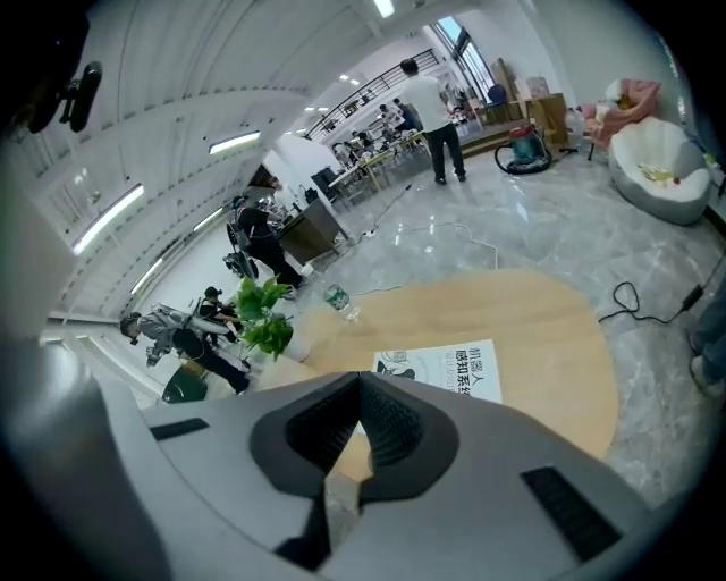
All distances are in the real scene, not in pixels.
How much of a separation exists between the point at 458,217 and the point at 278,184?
3859 millimetres

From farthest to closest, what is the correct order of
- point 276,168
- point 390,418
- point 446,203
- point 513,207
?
point 276,168
point 446,203
point 513,207
point 390,418

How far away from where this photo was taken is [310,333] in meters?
0.64

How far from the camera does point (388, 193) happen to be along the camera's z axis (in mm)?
3186

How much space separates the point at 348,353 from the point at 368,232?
220.6 centimetres

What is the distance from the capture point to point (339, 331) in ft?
1.78

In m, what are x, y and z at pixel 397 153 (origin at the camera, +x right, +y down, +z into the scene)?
(0.685, -2.720, 2.932)

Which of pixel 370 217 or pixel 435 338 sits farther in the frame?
pixel 370 217

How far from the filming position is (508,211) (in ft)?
3.73

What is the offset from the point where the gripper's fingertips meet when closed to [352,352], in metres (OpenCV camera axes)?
(-0.025, 0.125, 0.352)

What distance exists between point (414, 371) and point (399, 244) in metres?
1.62

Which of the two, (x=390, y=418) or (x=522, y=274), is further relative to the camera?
(x=522, y=274)

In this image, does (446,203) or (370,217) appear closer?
(446,203)

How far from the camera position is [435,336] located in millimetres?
351

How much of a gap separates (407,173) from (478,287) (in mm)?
4022

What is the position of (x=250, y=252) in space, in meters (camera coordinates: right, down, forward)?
(-1.463, -0.459, 1.961)

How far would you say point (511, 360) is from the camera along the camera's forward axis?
9.08 inches

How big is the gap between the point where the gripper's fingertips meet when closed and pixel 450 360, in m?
0.27

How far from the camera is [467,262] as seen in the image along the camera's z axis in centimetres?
111.8

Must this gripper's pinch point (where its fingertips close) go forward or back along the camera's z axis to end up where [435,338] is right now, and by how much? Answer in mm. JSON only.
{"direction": "forward", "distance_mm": 241}

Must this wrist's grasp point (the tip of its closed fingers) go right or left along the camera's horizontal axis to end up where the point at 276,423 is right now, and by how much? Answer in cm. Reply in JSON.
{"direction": "left", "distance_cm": 2.5}

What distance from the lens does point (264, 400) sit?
62mm

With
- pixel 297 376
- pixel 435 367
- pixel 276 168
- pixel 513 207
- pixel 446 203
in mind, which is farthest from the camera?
pixel 276 168

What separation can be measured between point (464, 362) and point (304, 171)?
5.70m

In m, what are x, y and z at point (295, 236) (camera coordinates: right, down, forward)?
(-1.020, -0.771, 2.418)

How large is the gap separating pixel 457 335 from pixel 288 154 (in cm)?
581.5

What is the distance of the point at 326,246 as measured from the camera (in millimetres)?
2439
